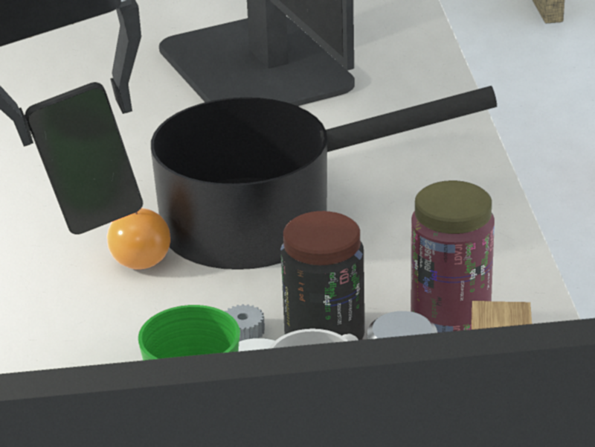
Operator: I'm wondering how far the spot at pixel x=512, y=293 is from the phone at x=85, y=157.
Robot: approx. 0.42 metres
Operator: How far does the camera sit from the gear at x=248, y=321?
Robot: approx. 1.44 metres
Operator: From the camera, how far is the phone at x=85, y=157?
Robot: approx. 1.34 metres
